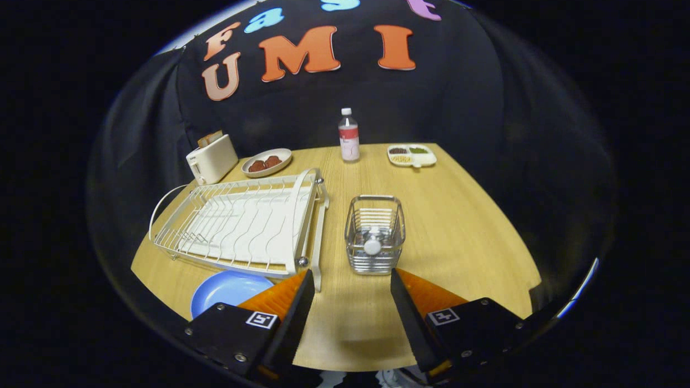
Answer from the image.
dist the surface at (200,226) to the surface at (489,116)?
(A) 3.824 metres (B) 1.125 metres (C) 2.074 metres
B
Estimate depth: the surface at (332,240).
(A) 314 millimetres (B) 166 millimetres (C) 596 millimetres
A
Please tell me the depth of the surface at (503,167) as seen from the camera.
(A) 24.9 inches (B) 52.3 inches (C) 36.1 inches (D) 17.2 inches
A
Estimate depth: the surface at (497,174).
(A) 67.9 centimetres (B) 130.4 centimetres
A
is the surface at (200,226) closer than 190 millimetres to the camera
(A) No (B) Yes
A
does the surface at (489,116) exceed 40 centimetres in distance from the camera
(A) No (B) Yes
B
